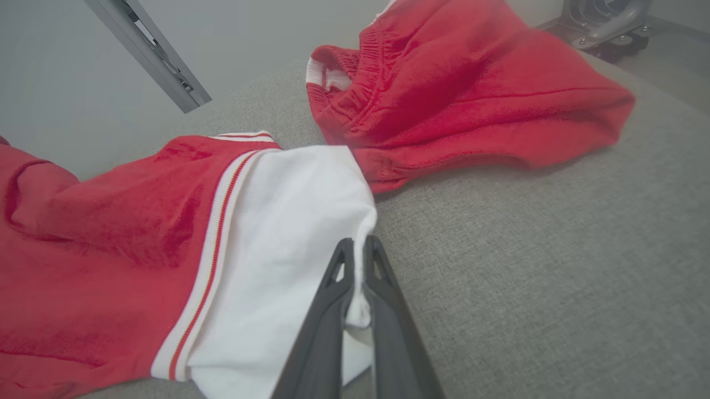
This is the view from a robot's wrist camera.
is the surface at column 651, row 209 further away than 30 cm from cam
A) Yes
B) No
B
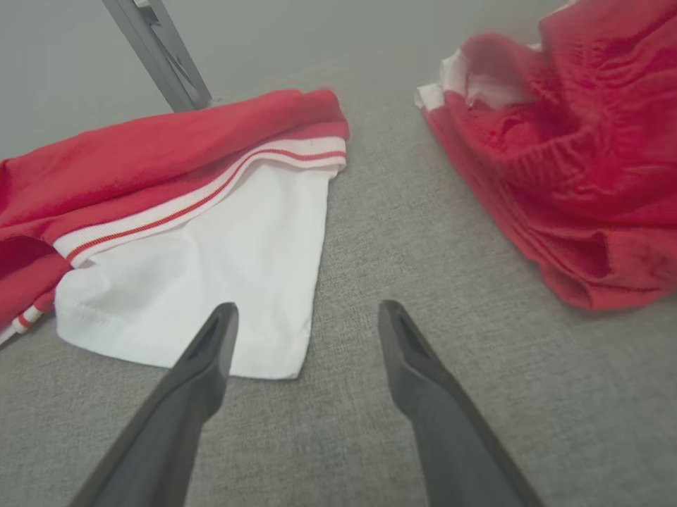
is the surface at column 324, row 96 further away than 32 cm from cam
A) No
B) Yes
A
